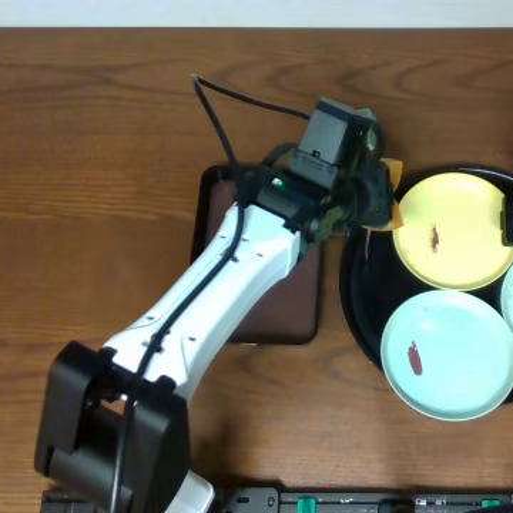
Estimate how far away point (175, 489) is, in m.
0.490
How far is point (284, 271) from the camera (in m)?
0.555
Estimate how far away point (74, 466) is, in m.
0.452
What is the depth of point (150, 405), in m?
0.418
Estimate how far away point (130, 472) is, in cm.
43.2
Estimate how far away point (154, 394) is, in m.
0.423
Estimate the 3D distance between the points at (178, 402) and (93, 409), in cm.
9.7
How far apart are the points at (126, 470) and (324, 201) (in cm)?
26.5
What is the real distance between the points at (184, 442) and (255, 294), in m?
0.128
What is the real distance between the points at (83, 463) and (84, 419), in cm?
3.1
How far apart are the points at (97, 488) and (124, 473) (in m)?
0.032
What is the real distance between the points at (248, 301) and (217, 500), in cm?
29.6
